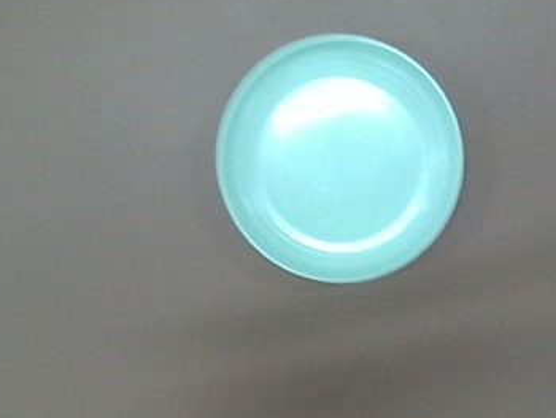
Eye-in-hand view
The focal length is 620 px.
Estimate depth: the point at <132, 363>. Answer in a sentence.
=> The point at <132, 363> is at a depth of 55.3cm.
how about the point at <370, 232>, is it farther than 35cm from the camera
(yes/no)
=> Yes.
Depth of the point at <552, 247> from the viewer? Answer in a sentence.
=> The point at <552, 247> lies at roughly 50.9cm from the camera.
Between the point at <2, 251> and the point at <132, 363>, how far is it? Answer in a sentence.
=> Measured in 3D, the distance from the point at <132, 363> to the point at <2, 251> is 14.8cm.
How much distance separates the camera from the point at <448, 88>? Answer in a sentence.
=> The image puts the point at <448, 88> at a depth of 50.7cm.
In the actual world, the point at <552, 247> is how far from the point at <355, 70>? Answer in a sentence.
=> Going straight from the point at <552, 247> to the point at <355, 70> covers 22.4cm.
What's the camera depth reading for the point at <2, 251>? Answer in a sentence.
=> The depth at the point at <2, 251> is 55.6cm.
